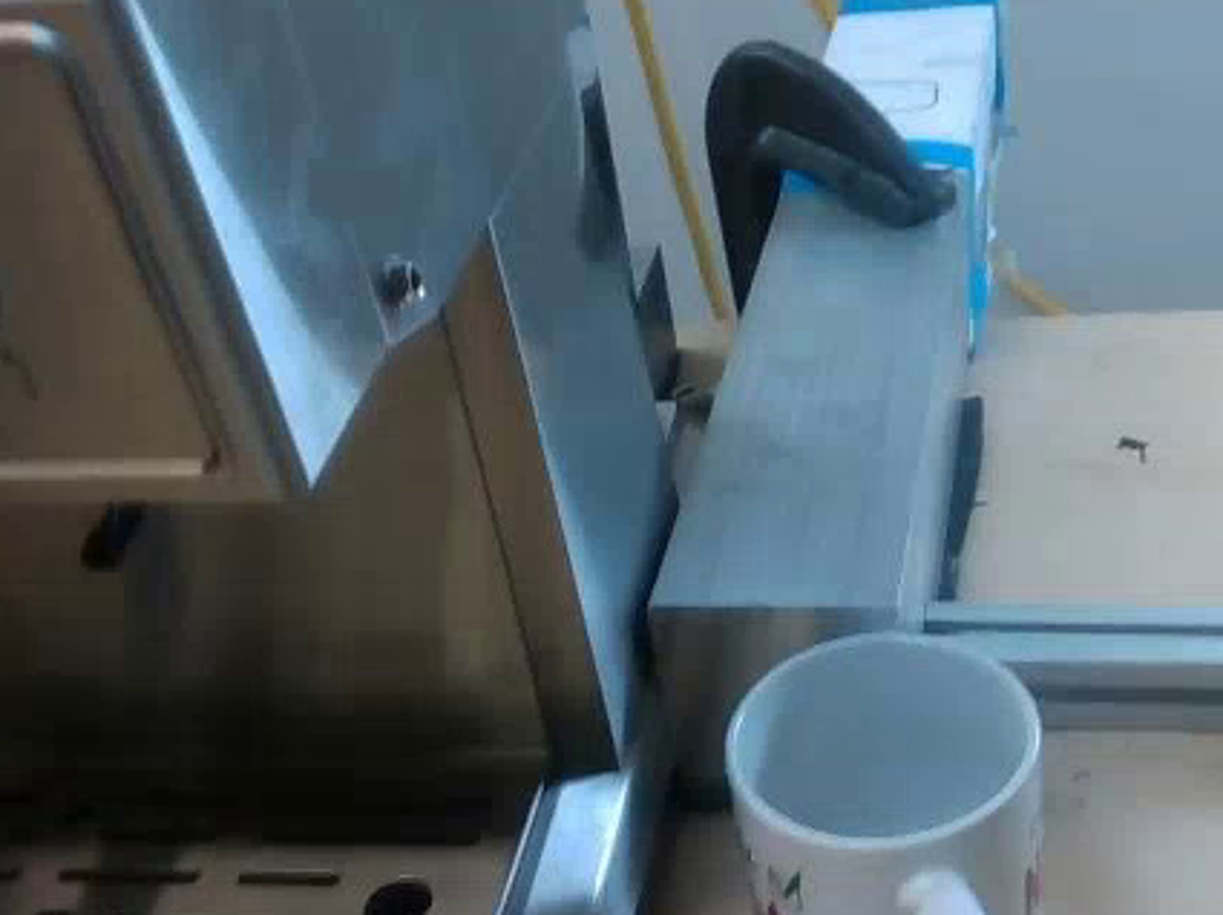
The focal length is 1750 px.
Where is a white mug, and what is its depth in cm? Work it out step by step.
Position in the image: (884, 749)
Edges: (752, 890), (1037, 890)
Size in pixels = 1037 - 752 = 285 px
Physical size ~ 7.5 cm
Distance = focal length * physical size / size in pixels = 1750 * 7.5 / 285 = 46.1 cm
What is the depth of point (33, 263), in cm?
30.1
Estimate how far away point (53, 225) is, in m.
0.295
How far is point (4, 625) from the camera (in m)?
0.520
